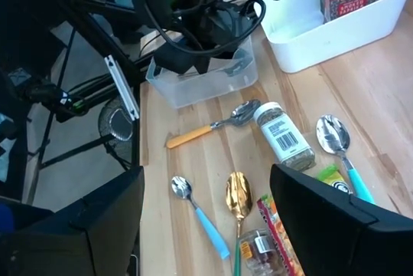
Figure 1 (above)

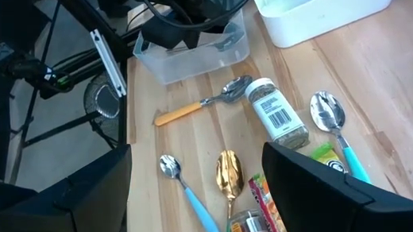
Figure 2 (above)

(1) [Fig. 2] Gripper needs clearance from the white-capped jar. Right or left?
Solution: left
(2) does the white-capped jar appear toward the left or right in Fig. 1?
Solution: right
